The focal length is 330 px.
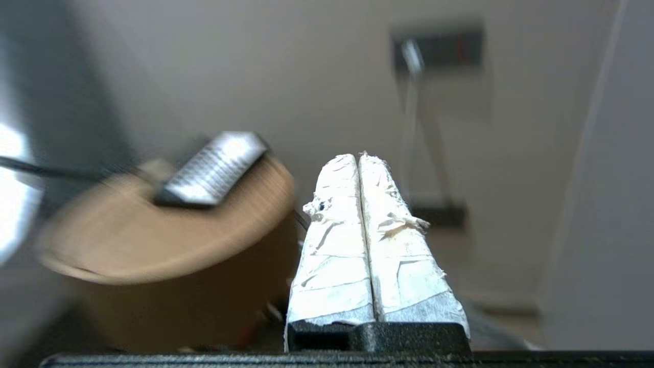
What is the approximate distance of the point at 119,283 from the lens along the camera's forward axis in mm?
426

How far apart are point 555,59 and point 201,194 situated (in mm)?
702

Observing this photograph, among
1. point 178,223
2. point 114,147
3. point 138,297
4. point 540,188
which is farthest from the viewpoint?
point 114,147

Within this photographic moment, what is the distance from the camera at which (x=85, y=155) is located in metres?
0.802

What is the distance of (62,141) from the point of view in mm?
750

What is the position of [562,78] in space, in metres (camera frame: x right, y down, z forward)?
(0.459, -0.208, 0.640)

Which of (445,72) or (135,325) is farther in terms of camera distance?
(445,72)

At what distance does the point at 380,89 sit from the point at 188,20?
1.513 feet

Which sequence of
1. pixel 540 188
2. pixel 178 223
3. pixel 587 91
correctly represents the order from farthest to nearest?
pixel 540 188 → pixel 587 91 → pixel 178 223

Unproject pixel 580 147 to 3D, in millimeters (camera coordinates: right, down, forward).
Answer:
(535, -79, 696)

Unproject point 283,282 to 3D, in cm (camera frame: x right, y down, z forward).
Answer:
(-7.8, 16.7, 56.7)

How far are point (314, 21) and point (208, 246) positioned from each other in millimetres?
502

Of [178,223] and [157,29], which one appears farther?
[157,29]

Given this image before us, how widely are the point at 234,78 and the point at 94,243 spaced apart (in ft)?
1.514

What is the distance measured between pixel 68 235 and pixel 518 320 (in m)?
1.101

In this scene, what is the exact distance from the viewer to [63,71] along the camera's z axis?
2.461 ft

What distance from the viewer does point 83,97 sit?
0.800 metres

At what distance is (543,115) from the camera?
679 mm

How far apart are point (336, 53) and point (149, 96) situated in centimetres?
50.8

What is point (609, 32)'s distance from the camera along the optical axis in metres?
0.588

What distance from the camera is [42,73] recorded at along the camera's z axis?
70.9 cm

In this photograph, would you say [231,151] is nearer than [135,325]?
No

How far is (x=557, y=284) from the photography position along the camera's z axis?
81.5 cm
